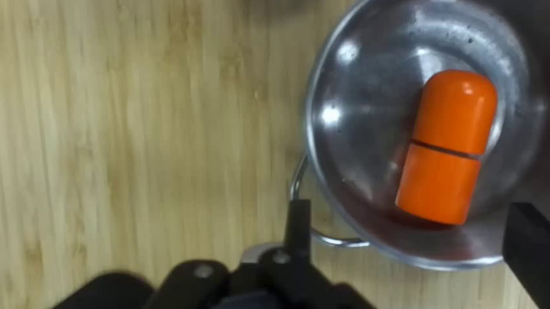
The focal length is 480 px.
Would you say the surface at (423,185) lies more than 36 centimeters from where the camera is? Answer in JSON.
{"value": false}
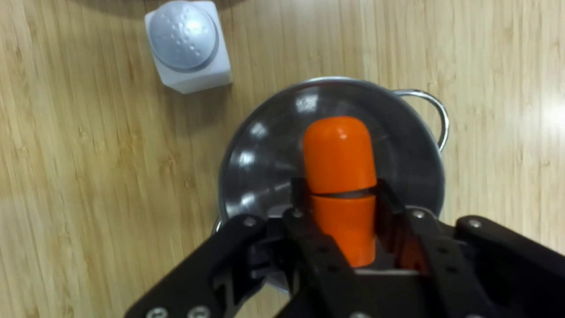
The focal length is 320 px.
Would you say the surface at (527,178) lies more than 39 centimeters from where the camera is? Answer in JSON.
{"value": false}
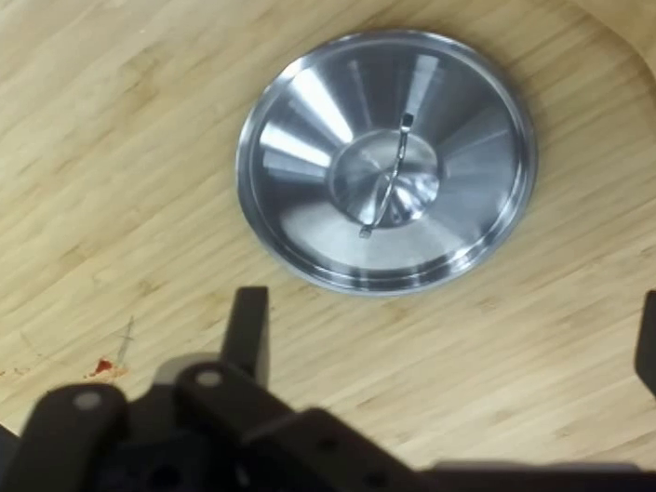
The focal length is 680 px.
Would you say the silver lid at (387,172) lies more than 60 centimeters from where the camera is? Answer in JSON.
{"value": false}
